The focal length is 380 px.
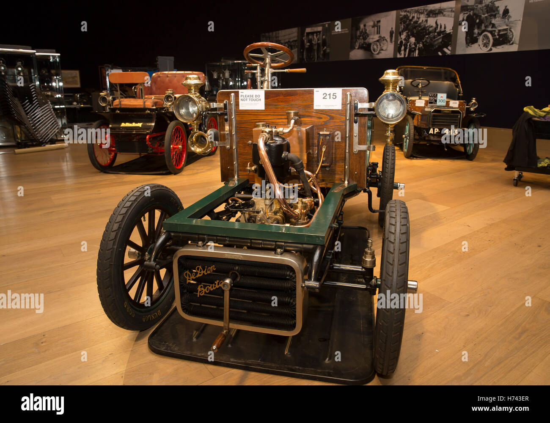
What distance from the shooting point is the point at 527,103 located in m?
6.46

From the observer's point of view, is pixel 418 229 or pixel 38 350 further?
pixel 418 229

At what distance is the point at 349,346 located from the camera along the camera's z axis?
1.72 metres

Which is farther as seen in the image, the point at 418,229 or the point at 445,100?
the point at 445,100

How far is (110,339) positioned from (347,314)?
3.87 feet

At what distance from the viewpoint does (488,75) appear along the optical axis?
6742mm

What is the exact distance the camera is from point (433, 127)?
6.01 m

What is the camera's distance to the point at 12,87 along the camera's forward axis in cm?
669

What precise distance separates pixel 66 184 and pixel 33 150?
2.78 meters

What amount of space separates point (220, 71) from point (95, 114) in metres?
3.57

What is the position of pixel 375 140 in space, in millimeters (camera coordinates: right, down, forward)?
(2168, -1545, 8328)

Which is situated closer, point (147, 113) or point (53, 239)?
point (53, 239)

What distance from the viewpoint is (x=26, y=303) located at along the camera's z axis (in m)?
2.14

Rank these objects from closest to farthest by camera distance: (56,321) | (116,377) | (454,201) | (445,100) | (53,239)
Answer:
(116,377) → (56,321) → (53,239) → (454,201) → (445,100)

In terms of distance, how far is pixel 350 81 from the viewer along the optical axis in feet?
29.1

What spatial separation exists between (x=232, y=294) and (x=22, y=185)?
4125mm

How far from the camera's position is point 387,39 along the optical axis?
7.86m

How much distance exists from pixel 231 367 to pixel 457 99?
6.57 metres

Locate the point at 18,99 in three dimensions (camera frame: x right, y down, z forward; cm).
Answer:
(-447, -196, 670)

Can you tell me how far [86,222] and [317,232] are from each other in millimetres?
2596

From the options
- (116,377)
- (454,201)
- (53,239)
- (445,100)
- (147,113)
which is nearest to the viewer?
(116,377)

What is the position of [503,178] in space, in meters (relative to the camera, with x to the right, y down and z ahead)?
(2.88, -0.41, 4.85)

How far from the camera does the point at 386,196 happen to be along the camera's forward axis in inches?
119
